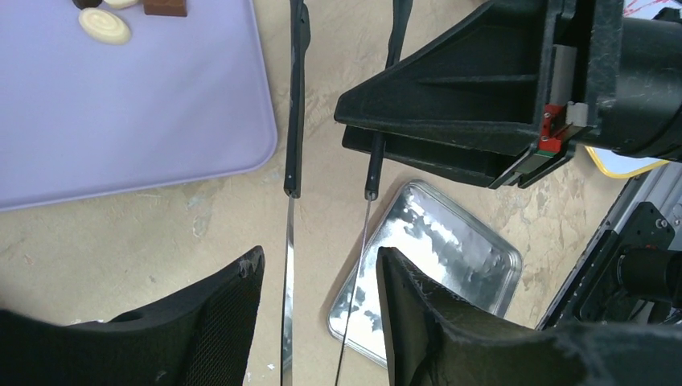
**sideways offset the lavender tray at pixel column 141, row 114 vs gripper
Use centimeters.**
Approximately 17.7 centimeters to the left.

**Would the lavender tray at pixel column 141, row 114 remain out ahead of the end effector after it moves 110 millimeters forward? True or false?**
True

